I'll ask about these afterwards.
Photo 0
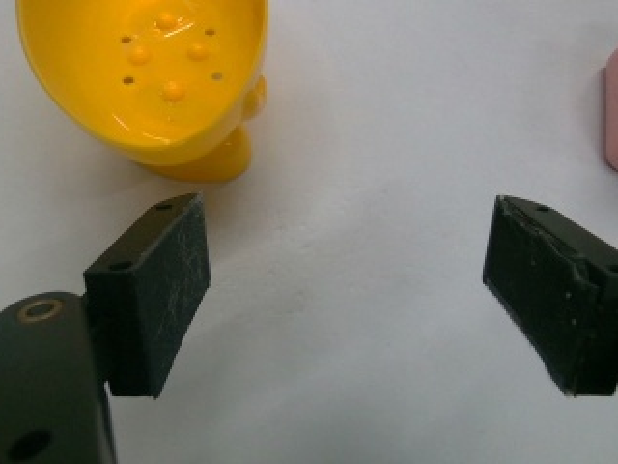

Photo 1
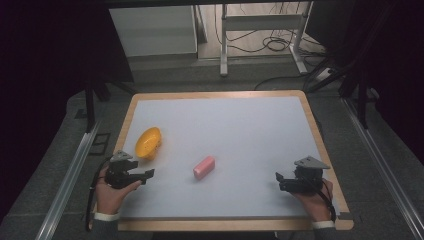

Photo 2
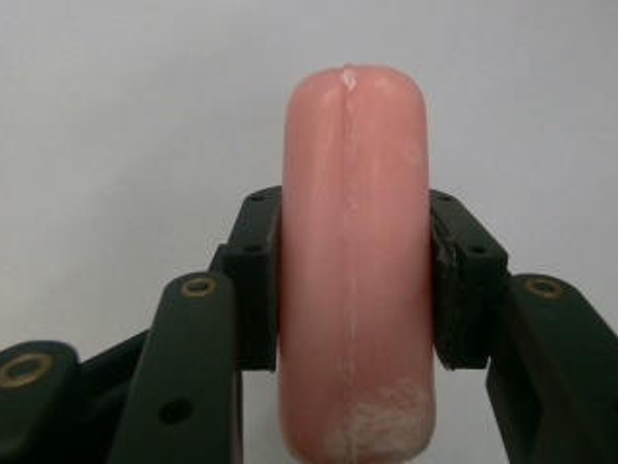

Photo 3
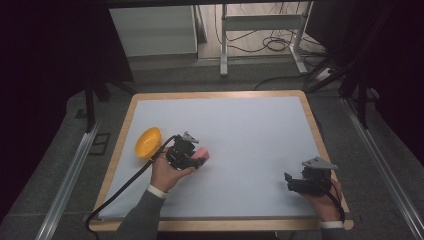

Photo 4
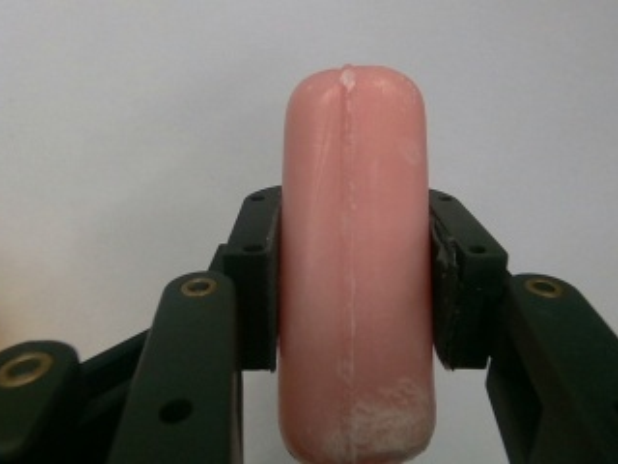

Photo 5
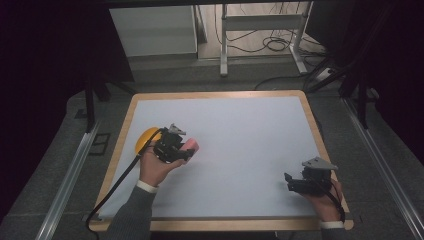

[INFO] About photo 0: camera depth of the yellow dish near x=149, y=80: 155 millimetres
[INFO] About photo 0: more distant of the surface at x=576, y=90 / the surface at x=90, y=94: The surface at x=576, y=90
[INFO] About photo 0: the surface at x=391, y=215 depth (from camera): 169 millimetres
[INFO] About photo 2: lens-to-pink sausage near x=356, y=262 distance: 72 millimetres
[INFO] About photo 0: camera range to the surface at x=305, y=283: 153 millimetres
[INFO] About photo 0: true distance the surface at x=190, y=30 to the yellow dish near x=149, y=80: 29 millimetres
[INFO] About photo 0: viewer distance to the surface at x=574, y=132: 200 millimetres
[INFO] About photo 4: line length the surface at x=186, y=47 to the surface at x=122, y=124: 61 millimetres
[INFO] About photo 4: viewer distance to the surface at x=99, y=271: 199 millimetres
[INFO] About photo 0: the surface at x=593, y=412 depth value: 145 millimetres
